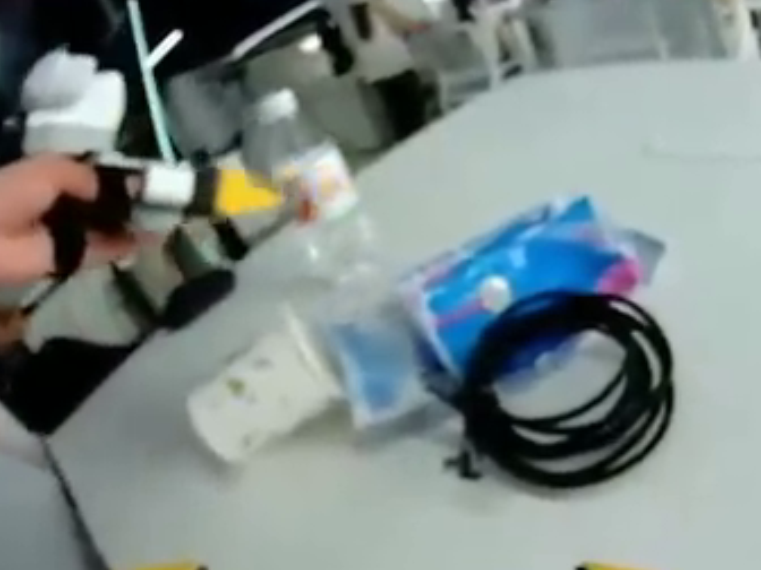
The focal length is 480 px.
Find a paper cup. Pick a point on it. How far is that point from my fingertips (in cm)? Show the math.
Where the fingertips would meet: at (414, 552), depth ≈ 12.8 cm
Paper cup: at (263, 392), depth ≈ 25.6 cm
Forward = object depth - fingertip depth = 25.6 - 12.8 = 12.8 cm
Right of the fingertips ≈ -7.1 cm
Down from the fingertips ≈ -3.6 cm
Distance = √(forward² + right² + down²) = √(12.8² + (-7.1)² + (-3.6)²) = 15.1 cm
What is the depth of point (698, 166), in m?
0.347
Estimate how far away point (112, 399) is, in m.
0.449
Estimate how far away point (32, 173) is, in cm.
21.4
